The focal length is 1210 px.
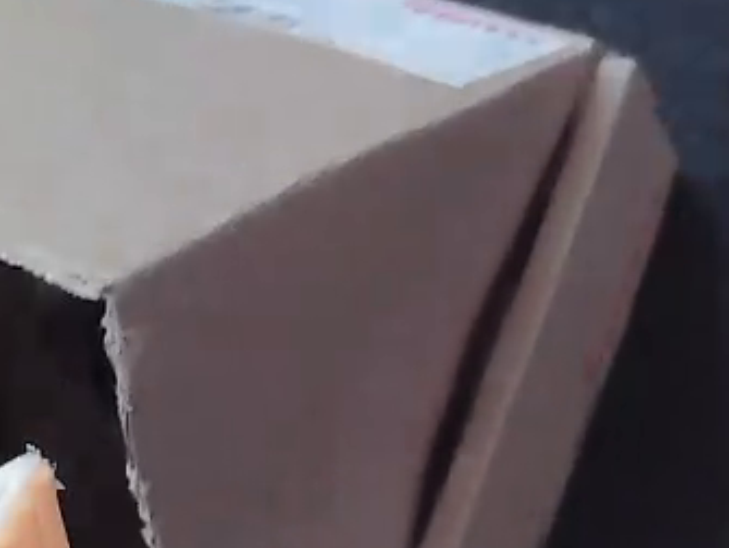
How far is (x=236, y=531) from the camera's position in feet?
0.490

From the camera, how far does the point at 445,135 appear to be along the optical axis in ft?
0.532

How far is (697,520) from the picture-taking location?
0.875ft

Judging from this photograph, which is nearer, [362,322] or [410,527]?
[362,322]

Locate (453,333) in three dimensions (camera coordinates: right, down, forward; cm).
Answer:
(1.4, 0.9, 18.8)

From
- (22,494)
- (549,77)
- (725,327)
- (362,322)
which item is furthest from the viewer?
(725,327)

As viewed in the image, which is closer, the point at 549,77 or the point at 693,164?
the point at 549,77

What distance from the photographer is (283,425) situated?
151 millimetres

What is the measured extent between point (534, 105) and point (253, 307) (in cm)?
6.9

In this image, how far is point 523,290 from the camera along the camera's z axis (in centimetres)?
19.9

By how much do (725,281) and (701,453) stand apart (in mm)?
41

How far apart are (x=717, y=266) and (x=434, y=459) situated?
4.24 inches

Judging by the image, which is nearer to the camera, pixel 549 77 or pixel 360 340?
pixel 360 340

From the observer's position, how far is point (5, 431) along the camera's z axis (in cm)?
32.7

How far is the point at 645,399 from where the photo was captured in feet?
0.903

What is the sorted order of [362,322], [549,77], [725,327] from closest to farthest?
[362,322] → [549,77] → [725,327]

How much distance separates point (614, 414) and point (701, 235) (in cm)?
4.7

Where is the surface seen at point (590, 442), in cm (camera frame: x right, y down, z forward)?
(5.3, 4.0, 27.8)

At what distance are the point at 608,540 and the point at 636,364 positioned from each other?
42 millimetres

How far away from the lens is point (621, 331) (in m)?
0.275

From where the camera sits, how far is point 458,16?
0.683ft

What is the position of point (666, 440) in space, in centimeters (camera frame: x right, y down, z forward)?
(7.0, 3.9, 27.2)
